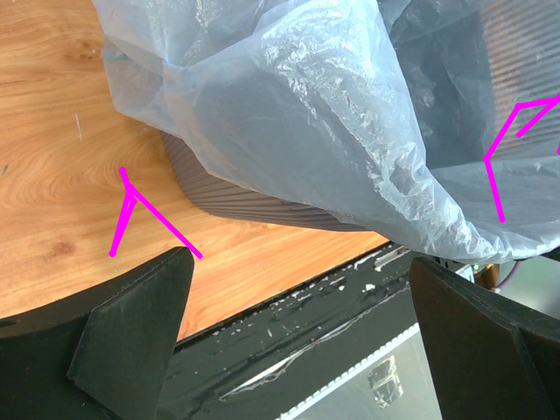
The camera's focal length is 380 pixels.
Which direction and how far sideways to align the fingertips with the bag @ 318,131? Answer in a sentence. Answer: Measured left/right from the fingertips, the bag @ 318,131 sits 0.5cm to the right.
